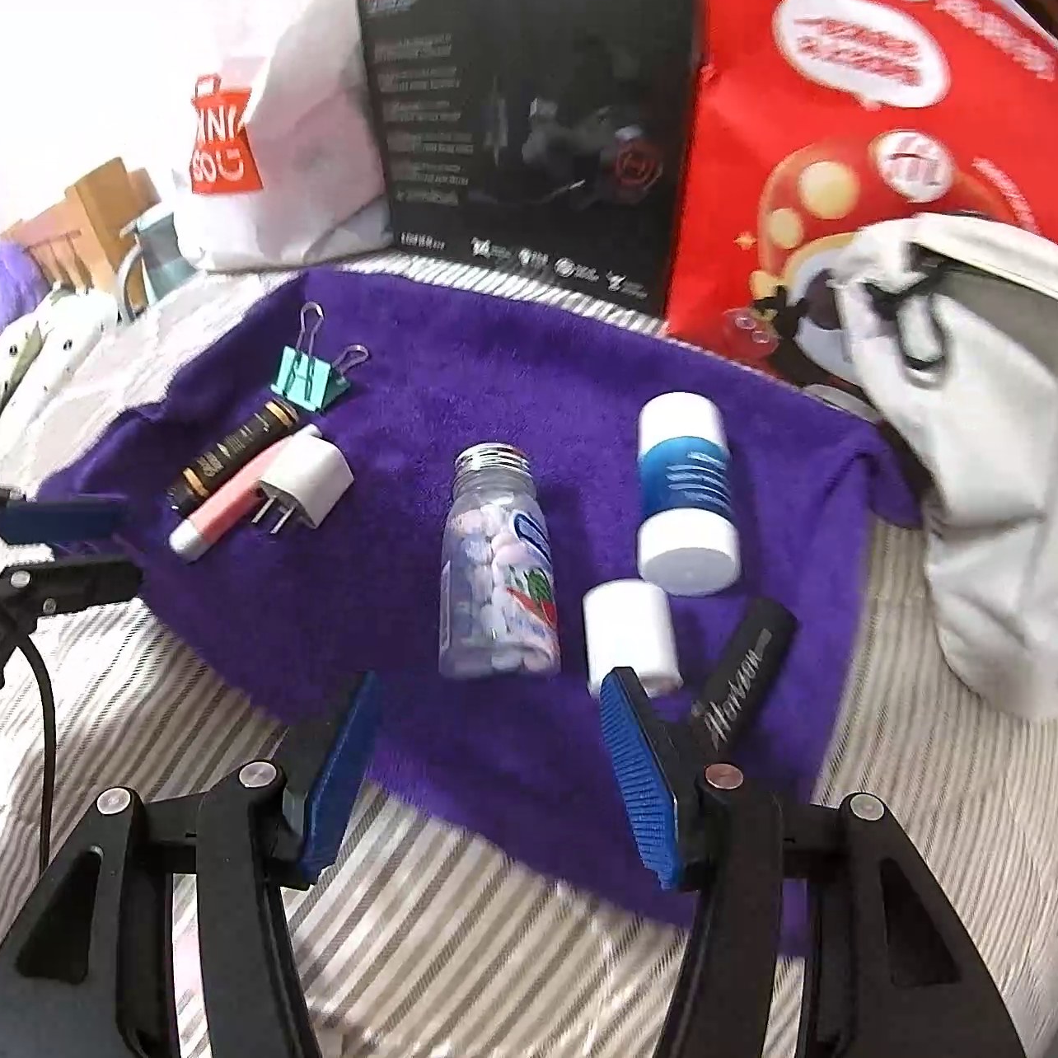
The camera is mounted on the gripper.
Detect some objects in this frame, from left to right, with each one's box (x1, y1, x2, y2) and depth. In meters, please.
purple towel: [42, 270, 916, 923]; 0.155 m
black tube: [167, 397, 301, 517]; 0.236 m
pink tube: [169, 424, 321, 562]; 0.209 m
white power adapter: [254, 436, 353, 534]; 0.194 m
teal binder clip: [271, 302, 369, 413]; 0.243 m
clear candy bottle: [439, 443, 560, 679]; 0.156 m
white cylindrical container: [583, 579, 682, 698]; 0.150 m
white cylindrical container: [638, 392, 741, 596]; 0.155 m
black tube: [689, 597, 798, 760]; 0.149 m

